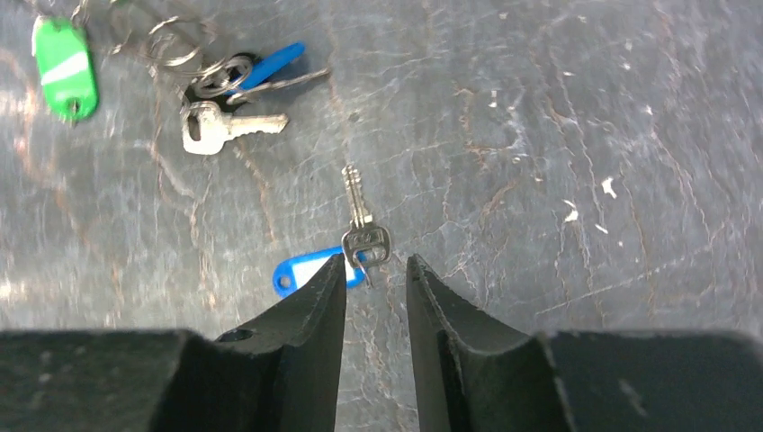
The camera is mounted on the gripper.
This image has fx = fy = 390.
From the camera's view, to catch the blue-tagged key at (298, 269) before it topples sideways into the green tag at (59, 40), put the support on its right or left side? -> left
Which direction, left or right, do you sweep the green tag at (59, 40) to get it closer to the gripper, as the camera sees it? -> right
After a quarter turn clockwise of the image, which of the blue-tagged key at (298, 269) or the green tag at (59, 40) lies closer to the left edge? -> the blue-tagged key
